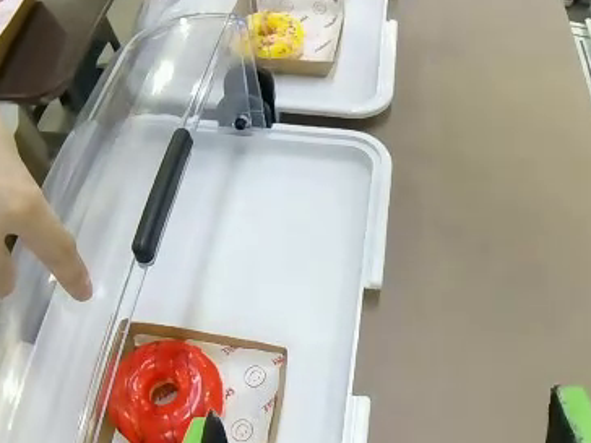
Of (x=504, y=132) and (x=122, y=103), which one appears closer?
(x=122, y=103)

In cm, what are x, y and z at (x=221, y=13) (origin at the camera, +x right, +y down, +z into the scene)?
(-6.2, -17.2, 46.6)

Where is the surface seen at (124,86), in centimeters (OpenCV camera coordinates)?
(-13.4, -10.5, 43.8)

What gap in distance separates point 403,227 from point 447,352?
0.436ft

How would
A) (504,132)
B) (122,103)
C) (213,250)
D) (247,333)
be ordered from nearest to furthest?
(122,103), (247,333), (213,250), (504,132)

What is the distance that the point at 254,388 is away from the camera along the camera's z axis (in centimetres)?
46.4

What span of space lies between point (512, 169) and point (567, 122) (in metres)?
0.117

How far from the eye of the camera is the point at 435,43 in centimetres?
72.7

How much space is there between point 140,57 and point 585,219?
1.503 ft

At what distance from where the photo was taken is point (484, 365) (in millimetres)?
478

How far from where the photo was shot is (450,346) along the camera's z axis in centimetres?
48.9

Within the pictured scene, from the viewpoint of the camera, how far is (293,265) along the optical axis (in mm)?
535

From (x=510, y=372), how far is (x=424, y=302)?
9.9 centimetres

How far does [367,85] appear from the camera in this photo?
660 mm

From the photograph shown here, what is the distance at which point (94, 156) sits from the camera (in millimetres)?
412

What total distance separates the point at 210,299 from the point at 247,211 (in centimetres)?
9.9

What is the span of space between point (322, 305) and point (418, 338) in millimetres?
88

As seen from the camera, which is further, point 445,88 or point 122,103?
point 445,88

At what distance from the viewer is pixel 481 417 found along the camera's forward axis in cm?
45.1

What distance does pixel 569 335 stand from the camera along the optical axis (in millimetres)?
489

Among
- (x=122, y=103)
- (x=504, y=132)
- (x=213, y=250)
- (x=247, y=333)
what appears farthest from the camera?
(x=504, y=132)

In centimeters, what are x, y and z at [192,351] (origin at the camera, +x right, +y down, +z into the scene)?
(-8.3, 10.2, 45.6)

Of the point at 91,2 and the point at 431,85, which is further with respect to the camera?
the point at 431,85
